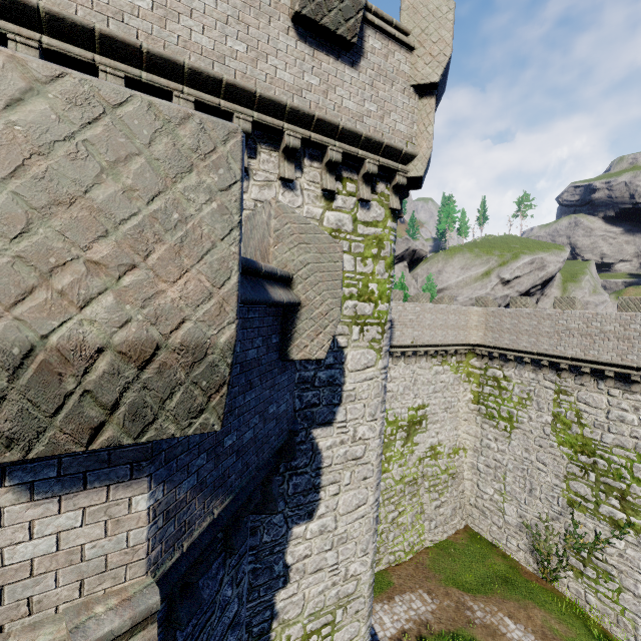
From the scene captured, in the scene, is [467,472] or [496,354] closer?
[496,354]

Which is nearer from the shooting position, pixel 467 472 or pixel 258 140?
pixel 258 140

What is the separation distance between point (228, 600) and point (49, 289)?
5.25 m

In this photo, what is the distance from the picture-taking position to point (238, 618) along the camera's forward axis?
4949 mm

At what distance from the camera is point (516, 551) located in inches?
803

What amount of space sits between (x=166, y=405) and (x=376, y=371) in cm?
689

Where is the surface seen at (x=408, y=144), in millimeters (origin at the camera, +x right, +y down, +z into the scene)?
(2121, -4255, 7758)

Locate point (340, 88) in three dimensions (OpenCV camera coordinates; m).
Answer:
(0.41, -4.86, 6.71)

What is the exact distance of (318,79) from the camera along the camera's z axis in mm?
6457

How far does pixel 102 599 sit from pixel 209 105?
6.59 metres

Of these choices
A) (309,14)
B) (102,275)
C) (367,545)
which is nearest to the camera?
(102,275)

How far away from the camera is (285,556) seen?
7.28 m

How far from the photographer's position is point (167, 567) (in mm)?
2508

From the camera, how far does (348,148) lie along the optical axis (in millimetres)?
6988

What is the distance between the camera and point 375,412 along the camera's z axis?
8.31 meters

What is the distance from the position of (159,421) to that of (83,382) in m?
0.45

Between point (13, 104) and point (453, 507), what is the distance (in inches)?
1078

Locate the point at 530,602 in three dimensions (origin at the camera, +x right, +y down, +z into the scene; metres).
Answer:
(11.18, 15.02, 17.08)

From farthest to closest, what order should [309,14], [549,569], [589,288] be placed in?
[589,288], [549,569], [309,14]

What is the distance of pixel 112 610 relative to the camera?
2066 millimetres

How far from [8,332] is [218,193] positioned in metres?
1.10

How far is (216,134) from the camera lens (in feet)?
5.50
